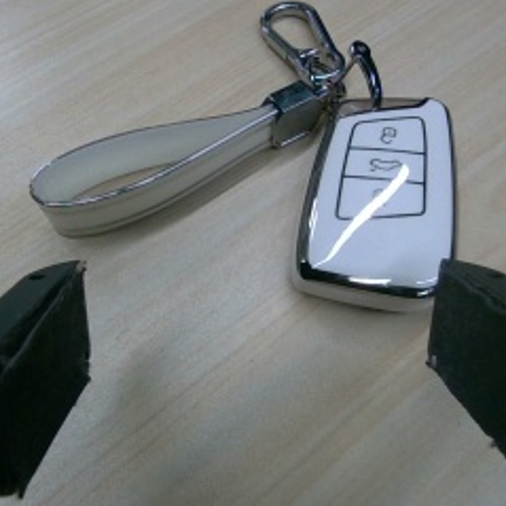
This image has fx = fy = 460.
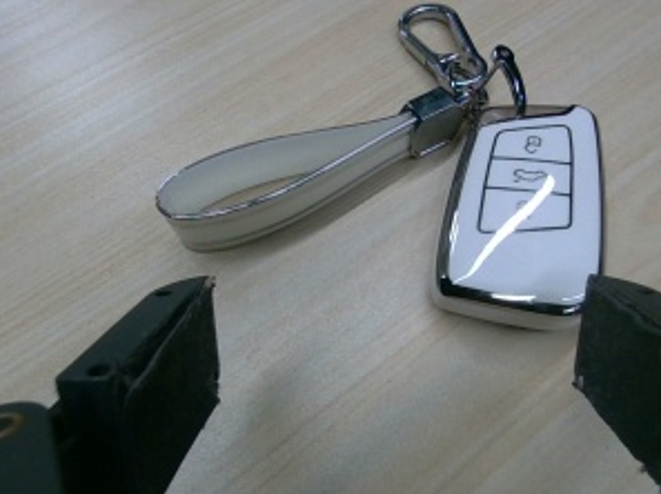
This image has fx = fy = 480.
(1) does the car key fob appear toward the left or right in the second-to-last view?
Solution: right
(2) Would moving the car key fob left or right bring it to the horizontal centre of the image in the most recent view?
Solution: left
